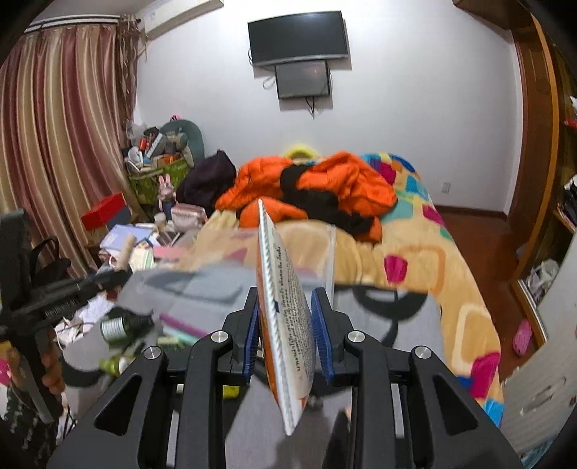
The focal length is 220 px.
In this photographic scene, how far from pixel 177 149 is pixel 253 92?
0.82 metres

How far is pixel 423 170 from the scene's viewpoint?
1562 millimetres

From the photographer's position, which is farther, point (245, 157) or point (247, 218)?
point (245, 157)

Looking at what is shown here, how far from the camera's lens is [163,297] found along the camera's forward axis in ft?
1.12

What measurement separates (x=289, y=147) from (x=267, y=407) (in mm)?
1815

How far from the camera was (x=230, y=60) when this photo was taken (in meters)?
1.36

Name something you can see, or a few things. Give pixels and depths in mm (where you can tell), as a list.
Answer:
- orange jacket (360, 184): 786 mm
- wall screens (301, 79): 1331 mm
- bin (324, 248)

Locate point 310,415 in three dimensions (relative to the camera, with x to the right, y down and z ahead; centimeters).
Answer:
(2.6, 17.7, 17.2)

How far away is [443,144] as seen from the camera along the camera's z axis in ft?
4.53

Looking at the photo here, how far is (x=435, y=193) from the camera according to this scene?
5.388ft

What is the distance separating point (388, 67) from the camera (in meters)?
1.17

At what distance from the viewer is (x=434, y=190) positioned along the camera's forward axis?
1.63 m

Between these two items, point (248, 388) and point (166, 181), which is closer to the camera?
point (248, 388)

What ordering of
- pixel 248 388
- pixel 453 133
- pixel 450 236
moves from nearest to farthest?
pixel 248 388
pixel 450 236
pixel 453 133

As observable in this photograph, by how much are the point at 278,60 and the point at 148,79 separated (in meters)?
1.36

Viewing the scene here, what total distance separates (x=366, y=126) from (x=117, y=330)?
1842 millimetres

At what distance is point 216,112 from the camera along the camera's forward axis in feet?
5.42

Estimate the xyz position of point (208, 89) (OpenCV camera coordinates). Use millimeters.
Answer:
(-653, -1298, 1533)
